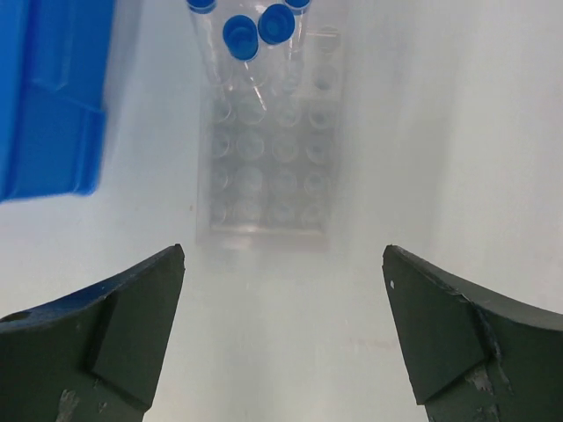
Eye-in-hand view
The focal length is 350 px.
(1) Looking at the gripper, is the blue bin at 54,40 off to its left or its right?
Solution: Left
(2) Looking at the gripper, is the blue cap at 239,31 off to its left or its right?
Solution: Left
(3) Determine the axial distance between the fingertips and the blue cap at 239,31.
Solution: 6.4 cm
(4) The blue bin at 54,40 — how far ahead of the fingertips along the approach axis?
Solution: 7.4 cm
